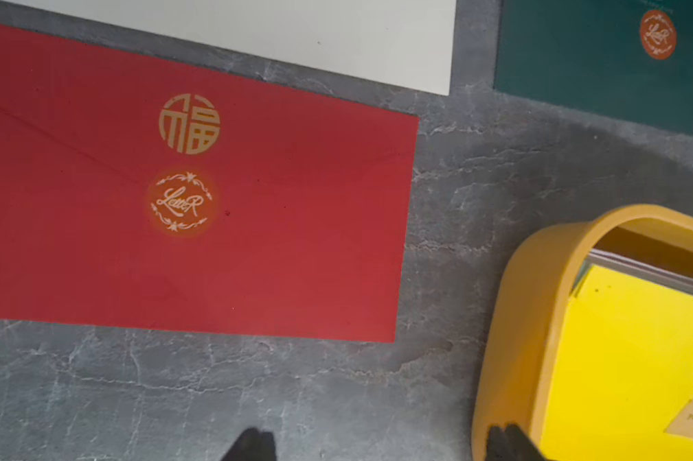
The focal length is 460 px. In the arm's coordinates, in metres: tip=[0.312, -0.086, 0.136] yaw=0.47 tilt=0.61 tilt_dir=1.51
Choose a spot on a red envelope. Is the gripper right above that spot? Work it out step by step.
Red envelope: pixel (79, 184)
Going straight down, the gripper lands at: (288, 312)
Error right in the image ~ -0.086 m
Error up in the image ~ 0.056 m
Image right, in the arm's axes = (cos(yaw), sin(yaw)) = (cos(0.47), sin(0.47)) = (0.892, 0.453)
Image up, in the arm's axes = (-sin(yaw), cos(yaw)) = (-0.453, 0.892)
Move = error right * image right + error up * image up = -0.086 * (0.892, 0.453) + 0.056 * (-0.453, 0.892) = (-0.102, 0.011) m
Target = tip + move = (0.312, -0.086) + (-0.102, 0.011) = (0.210, -0.075) m
Distance to move = sqrt((-0.102)**2 + 0.011**2) = 0.103 m
Lined up (within 0.02 m)? 0.103 >= 0.02, so no
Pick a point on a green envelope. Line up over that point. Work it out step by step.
Green envelope: pixel (628, 38)
Going straight down, the gripper lands at: (288, 312)
Error right in the image ~ 0.206 m
Error up in the image ~ 0.142 m
Image right, in the arm's axes = (cos(yaw), sin(yaw)) = (cos(0.47), sin(0.47)) = (0.892, 0.453)
Image up, in the arm's axes = (-sin(yaw), cos(yaw)) = (-0.453, 0.892)
Move = error right * image right + error up * image up = 0.206 * (0.892, 0.453) + 0.142 * (-0.453, 0.892) = (0.119, 0.220) m
Target = tip + move = (0.312, -0.086) + (0.119, 0.220) = (0.431, 0.134) m
Distance to move = sqrt(0.119**2 + 0.220**2) = 0.250 m
Already lined up (within 0.02 m)? 0.250 >= 0.02, so no
